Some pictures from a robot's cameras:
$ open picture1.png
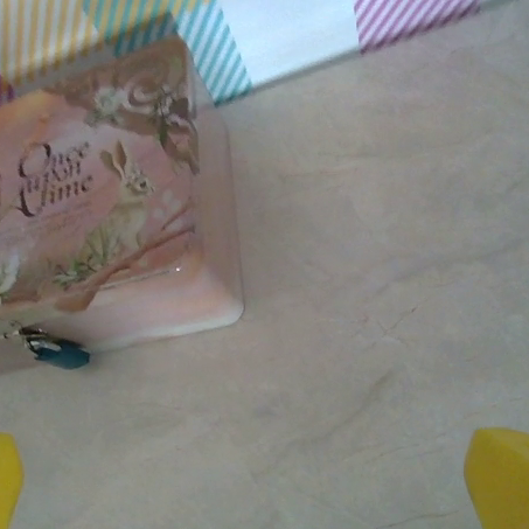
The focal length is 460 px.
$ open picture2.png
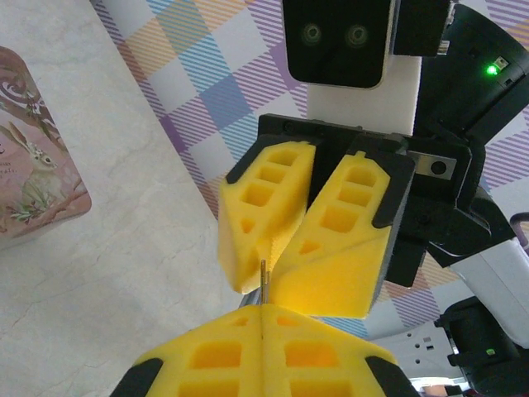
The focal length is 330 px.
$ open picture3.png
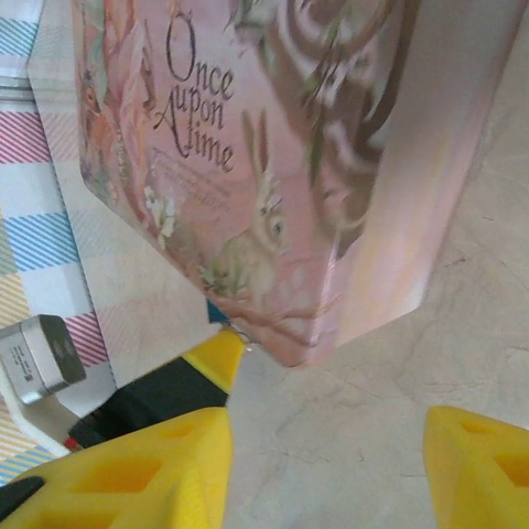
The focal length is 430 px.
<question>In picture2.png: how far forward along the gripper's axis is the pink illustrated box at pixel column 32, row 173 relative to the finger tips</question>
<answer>200 mm</answer>
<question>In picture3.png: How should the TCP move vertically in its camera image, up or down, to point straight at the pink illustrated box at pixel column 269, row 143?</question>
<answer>up</answer>
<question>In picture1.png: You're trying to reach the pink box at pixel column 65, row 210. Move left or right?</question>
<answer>left</answer>
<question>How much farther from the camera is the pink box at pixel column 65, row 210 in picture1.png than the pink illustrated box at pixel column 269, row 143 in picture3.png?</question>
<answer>111 mm</answer>
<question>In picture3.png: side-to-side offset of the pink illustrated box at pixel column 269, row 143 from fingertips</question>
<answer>left 20 mm</answer>
